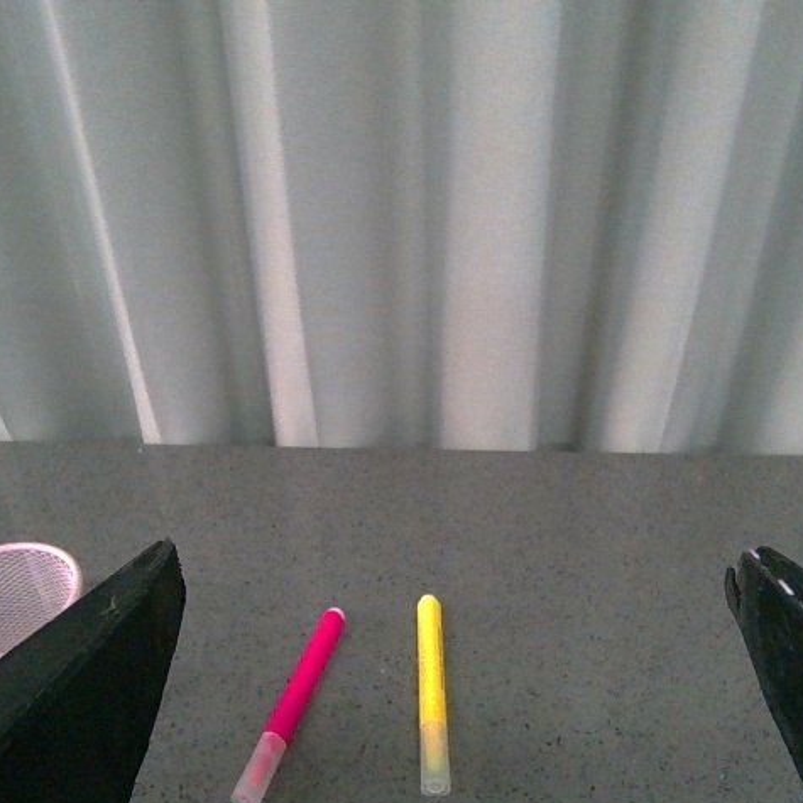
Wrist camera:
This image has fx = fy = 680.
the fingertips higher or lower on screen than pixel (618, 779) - higher
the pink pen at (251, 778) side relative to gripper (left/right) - left
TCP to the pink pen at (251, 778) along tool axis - 0.129 meters
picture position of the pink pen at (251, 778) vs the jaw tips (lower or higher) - lower
